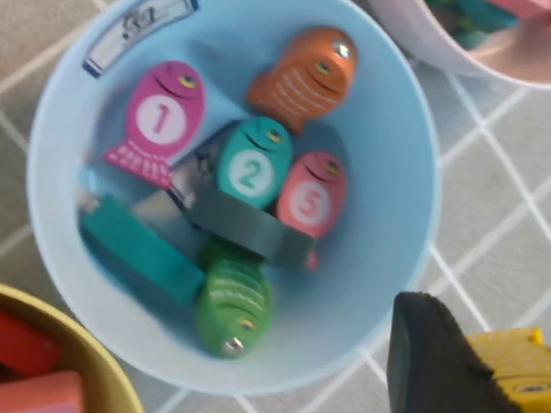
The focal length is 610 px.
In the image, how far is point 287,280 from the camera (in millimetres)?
217

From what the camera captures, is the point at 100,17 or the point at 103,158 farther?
the point at 103,158

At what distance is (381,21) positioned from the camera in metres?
0.223

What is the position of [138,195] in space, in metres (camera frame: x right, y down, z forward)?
(-0.046, -0.003, 0.202)

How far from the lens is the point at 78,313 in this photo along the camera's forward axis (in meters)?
0.158

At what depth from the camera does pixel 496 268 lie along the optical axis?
0.254m

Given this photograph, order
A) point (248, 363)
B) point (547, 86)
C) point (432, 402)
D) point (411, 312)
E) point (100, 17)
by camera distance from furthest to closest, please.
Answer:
1. point (547, 86)
2. point (248, 363)
3. point (100, 17)
4. point (411, 312)
5. point (432, 402)

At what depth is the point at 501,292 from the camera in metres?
0.256

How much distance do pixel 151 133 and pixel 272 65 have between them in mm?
47

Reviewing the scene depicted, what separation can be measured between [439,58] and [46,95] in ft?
0.436

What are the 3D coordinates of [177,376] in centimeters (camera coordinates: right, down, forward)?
(-2.7, 4.7, 16.8)

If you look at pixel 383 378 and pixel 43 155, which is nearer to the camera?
pixel 43 155

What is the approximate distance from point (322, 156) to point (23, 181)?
98mm

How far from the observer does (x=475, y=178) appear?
9.84 inches

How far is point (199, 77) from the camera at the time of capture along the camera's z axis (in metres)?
0.196

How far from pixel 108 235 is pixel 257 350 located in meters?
0.059

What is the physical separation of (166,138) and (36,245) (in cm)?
5.5

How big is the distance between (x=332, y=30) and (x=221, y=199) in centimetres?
6.1

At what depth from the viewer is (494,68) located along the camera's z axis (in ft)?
0.769

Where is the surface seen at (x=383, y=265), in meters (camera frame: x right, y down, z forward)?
(0.035, 0.019, 0.200)

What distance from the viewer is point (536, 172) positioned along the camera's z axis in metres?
0.259

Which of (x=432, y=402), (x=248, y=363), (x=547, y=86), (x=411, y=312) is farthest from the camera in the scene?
(x=547, y=86)

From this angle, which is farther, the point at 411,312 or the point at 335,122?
the point at 335,122
